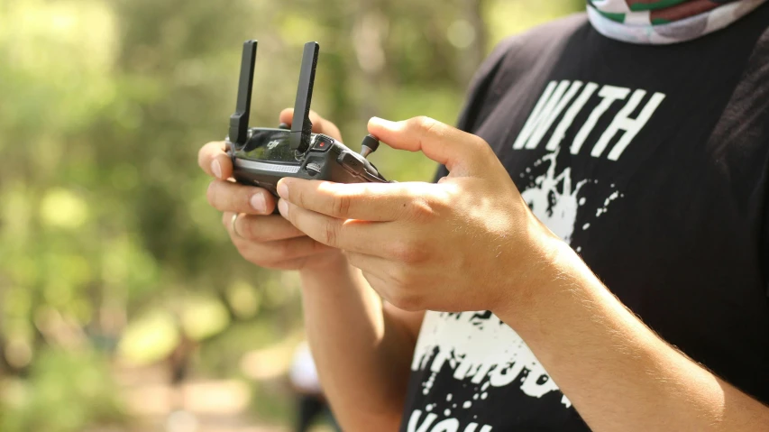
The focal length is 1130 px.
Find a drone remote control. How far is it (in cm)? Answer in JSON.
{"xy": [293, 142], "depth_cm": 70.7}
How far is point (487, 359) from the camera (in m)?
0.801
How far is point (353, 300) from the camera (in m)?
0.896
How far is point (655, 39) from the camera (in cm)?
79.2
